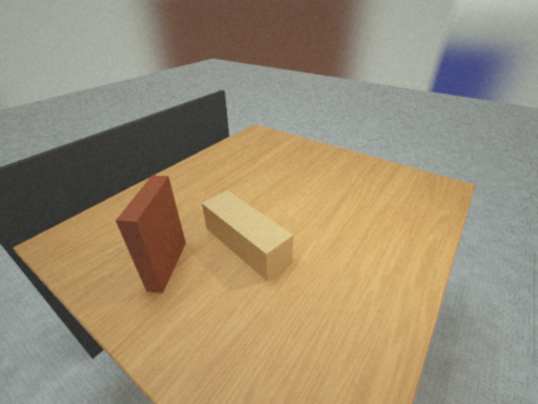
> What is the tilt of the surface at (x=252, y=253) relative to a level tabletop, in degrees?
90°.
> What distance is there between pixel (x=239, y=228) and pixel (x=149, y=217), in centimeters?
17.5 cm.
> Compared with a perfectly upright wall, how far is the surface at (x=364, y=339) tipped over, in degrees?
90°.
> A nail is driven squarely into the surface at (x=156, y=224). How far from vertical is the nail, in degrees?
90°.
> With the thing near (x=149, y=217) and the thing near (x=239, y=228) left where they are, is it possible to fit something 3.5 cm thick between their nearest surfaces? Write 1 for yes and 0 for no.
1
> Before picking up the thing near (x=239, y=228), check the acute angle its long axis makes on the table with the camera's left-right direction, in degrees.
47°.
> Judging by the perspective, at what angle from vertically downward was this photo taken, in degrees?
53°.
